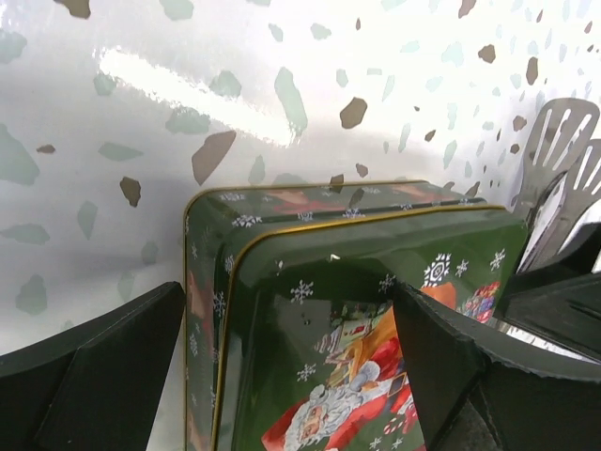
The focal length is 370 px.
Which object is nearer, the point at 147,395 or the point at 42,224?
the point at 147,395

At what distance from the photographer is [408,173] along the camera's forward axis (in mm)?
235

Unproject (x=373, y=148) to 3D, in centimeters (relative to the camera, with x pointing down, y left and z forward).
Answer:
(-4.6, -3.8, 21.1)

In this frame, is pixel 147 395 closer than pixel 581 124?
Yes

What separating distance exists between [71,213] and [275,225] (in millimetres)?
78

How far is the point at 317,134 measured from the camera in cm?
18.6

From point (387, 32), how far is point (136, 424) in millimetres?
200

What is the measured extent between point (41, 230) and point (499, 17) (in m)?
0.28

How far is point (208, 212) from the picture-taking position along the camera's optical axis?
0.14 m

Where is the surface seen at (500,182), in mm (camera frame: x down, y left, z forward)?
(-38, -162, 303)

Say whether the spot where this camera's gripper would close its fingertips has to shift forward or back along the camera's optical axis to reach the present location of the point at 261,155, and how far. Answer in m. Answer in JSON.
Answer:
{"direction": "forward", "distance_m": 0.025}

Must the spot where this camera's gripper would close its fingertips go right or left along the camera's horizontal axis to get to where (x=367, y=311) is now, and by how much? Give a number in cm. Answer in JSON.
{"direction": "right", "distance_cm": 3.2}

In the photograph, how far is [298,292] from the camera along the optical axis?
0.393 feet

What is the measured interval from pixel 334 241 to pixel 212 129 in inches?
2.92

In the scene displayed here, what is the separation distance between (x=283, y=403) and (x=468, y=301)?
111 mm

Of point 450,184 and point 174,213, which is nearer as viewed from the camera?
point 174,213

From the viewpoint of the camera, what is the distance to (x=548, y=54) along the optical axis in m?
0.28

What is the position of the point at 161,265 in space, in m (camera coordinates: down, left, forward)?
(0.017, 0.065, 0.164)

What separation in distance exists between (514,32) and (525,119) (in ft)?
0.24

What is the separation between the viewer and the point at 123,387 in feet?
0.32

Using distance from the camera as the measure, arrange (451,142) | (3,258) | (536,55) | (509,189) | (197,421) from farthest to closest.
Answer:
(509,189) → (536,55) → (451,142) → (197,421) → (3,258)

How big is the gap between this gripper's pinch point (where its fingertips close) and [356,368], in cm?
4.8

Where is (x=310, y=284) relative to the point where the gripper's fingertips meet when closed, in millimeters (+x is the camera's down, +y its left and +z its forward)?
(-6, -9, -27)

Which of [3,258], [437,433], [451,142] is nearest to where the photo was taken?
[437,433]

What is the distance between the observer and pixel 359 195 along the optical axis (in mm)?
183

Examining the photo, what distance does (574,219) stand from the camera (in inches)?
13.96

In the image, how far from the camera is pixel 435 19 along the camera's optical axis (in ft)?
0.66
